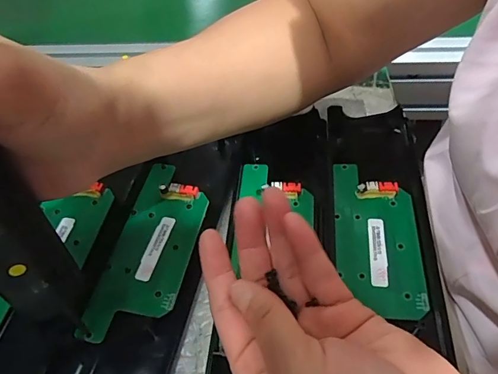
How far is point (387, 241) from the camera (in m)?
0.267
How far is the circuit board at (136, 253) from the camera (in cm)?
27.8
